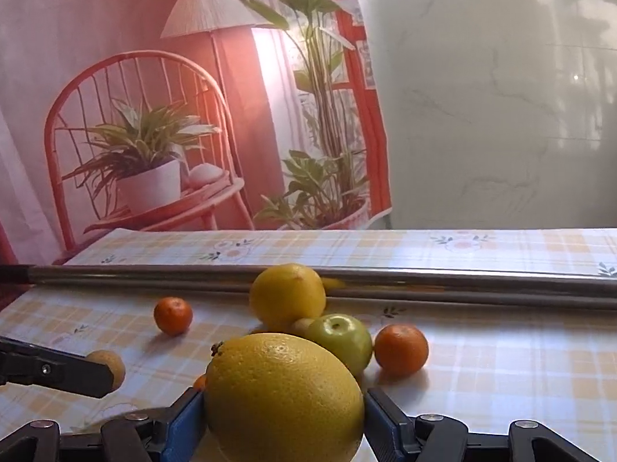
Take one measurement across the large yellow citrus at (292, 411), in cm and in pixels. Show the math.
True size ≈ 4.5 cm
Opposite edges: (206, 421), (364, 403)
Size in pixels = √((364 − 206)² + (421 − 403)²) = 159 px
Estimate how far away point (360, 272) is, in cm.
36.6
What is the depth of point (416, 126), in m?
1.26
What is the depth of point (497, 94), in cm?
111.6
